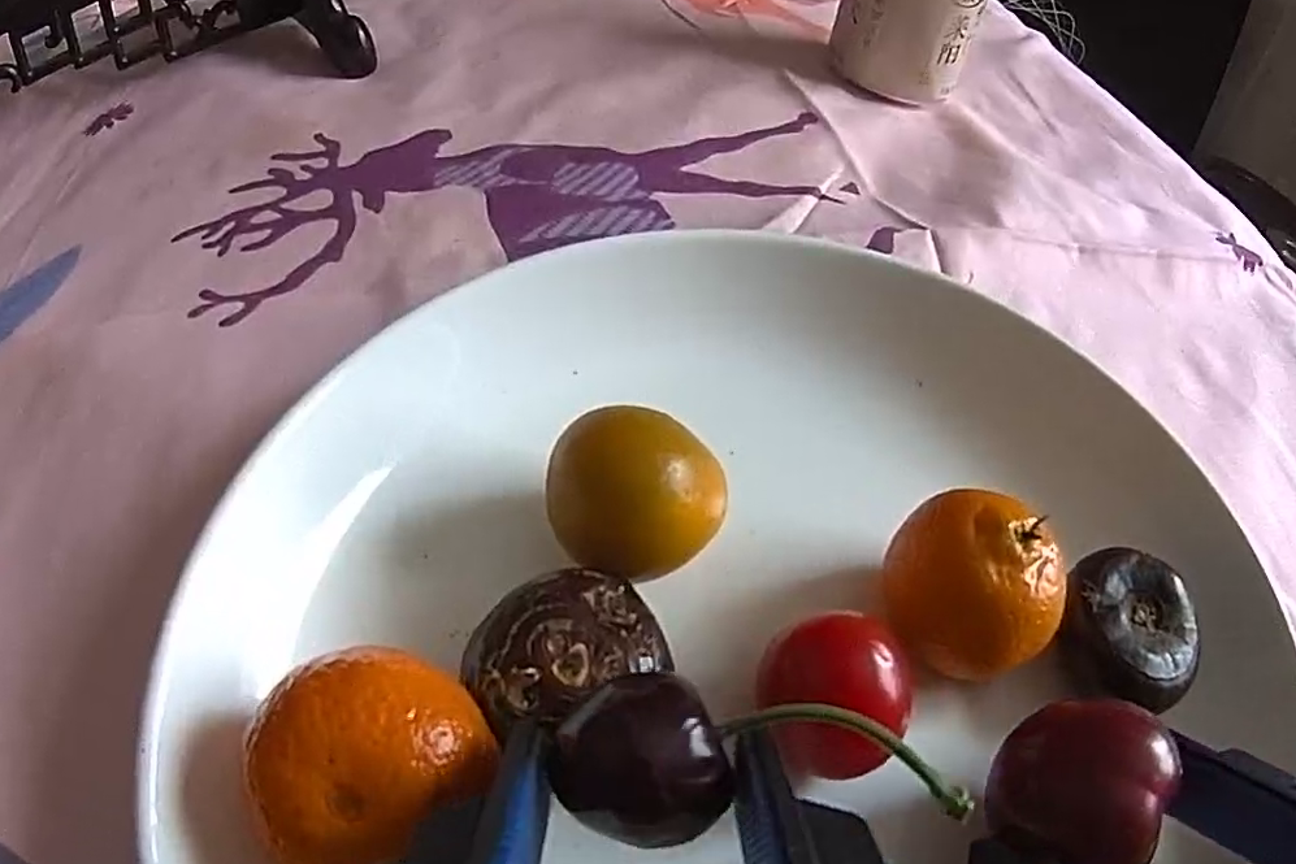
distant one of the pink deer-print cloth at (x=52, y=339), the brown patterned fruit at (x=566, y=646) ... pink deer-print cloth
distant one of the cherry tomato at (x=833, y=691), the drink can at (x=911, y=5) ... drink can
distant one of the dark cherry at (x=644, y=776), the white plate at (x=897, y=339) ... white plate
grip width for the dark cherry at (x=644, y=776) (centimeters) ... 2.5
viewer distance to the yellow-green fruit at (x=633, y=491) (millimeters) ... 150
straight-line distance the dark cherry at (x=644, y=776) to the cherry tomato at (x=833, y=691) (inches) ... 1.8
